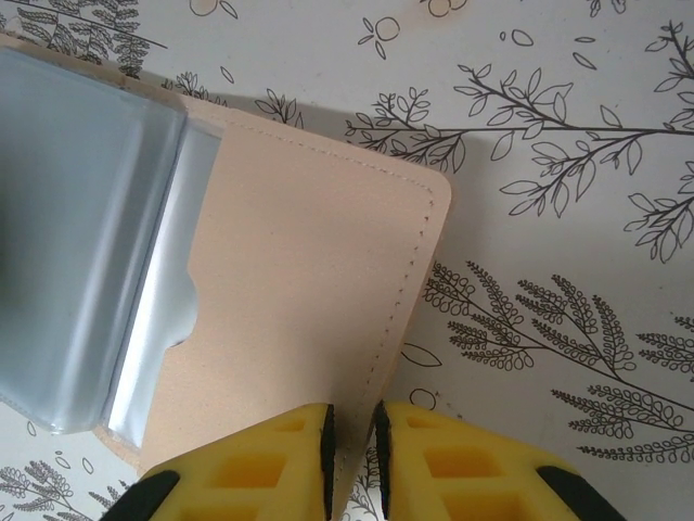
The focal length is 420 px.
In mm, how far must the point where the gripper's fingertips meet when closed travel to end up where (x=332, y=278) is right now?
32

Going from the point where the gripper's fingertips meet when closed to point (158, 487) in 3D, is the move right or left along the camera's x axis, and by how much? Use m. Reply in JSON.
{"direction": "left", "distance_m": 0.028}

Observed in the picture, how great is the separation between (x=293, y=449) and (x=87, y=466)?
10.5cm

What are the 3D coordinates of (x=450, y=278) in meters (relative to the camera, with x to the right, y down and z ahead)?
(0.024, 0.004, 0.100)

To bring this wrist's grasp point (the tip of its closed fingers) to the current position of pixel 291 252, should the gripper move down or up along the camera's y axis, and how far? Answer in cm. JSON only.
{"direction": "up", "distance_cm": 3.7}

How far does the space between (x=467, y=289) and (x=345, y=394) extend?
0.122 feet

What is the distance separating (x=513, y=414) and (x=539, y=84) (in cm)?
7.5

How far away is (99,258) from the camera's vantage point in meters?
0.108

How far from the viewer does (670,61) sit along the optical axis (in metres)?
0.086

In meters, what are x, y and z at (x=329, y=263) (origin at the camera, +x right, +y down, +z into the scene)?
(-0.005, 0.001, 0.093)

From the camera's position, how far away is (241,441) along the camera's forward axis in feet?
0.236

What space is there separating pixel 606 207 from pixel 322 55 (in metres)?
0.075

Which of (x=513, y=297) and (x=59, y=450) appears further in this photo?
(x=59, y=450)

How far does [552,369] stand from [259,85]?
0.329 ft

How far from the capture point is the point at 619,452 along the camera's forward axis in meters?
0.093

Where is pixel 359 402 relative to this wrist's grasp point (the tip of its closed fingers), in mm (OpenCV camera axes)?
(1, -5, -1)

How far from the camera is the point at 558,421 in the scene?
0.096 meters

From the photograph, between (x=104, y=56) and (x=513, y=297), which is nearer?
(x=513, y=297)

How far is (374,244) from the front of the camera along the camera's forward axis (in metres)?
0.090

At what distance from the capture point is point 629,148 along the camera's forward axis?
89 mm

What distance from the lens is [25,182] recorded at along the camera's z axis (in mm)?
114

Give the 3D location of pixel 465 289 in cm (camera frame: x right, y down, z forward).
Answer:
(2.7, 0.7, 9.9)

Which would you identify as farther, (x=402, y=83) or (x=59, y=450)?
(x=59, y=450)

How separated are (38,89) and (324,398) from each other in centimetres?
11.1

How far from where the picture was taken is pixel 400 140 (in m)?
0.101
